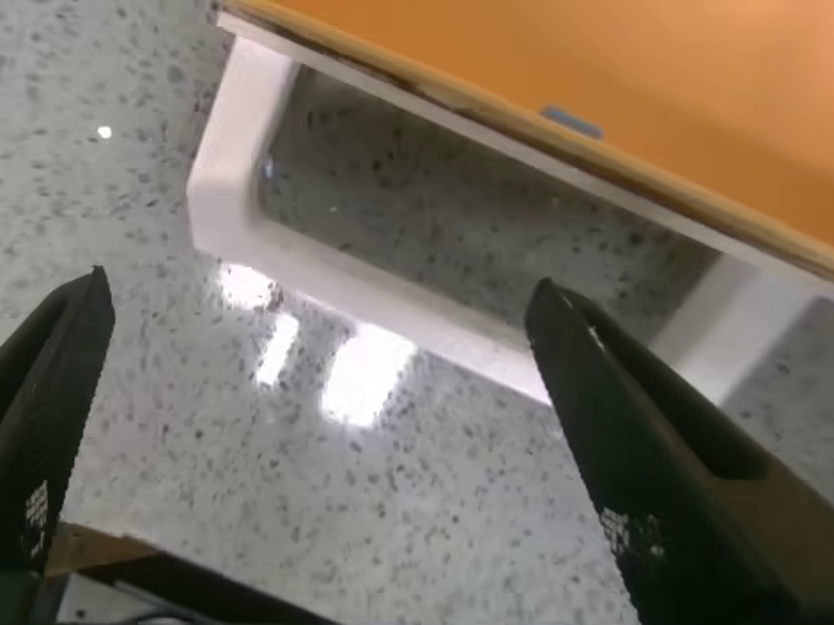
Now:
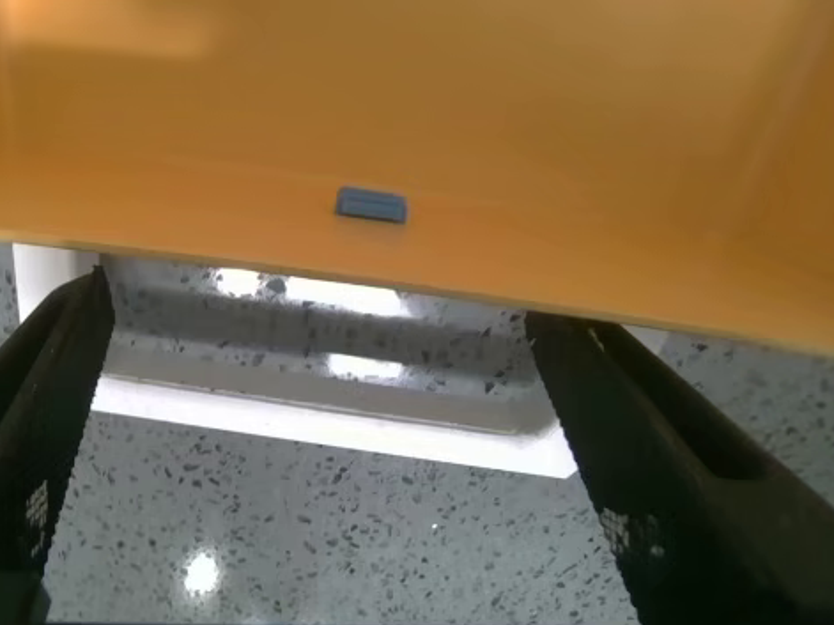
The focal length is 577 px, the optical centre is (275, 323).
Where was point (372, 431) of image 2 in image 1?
[484, 348]
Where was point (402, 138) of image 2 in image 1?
[581, 92]
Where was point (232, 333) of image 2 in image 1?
[356, 239]
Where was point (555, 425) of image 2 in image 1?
hidden
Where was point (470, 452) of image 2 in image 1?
hidden
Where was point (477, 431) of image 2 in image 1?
hidden
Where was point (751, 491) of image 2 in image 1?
on the gripper
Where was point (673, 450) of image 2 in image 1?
on the gripper
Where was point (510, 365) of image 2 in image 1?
hidden
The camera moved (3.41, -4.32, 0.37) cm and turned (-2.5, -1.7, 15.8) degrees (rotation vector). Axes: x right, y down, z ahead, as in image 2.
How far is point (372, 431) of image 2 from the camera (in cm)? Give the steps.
Same point in image 1: (484, 348)
Lens distortion: small
With the camera's turn undone = (484, 348) rotated by (2.5, 1.7, -15.8) degrees = (499, 262)
Parallax in y = 262 - 431 = -169 px
Pixels from centre = 262 - 323 = -61 px
Depth = (focal length × move down - pixels from centre × move ahead) / parallax = (577 × (-4.32) - (-61) × 0.37) / (-169) = (-2492.64 - (-22.57)) / (-169) = -2470.07 / (-169) = 14.6 cm
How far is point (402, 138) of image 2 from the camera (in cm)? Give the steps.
Same point in image 1: (581, 92)
Lens distortion: small
With the camera's turn undone = (581, 92) rotated by (2.5, 1.7, -15.8) degrees = (529, -22)
Parallax in y = -22 - 138 = -160 px
Pixels from centre = -22 - 323 = -345 px
Depth = (focal length × move down - pixels from centre × move ahead) / parallax = (577 × (-4.32) - (-345) × 0.37) / (-160) = (-2492.64 - (-127.65)) / (-160) = -2364.99 / (-160) = 14.8 cm
